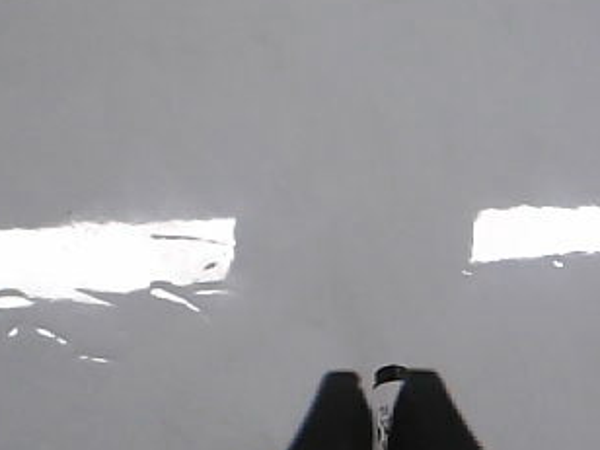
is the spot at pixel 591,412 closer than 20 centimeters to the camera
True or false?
false
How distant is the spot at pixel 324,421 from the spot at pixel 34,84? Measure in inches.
12.1 inches
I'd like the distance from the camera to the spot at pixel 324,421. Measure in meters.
0.100 meters
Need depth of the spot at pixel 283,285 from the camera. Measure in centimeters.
39.1 centimeters
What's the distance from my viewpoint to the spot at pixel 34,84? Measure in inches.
14.9 inches
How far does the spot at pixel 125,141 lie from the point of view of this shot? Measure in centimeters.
38.7 centimeters
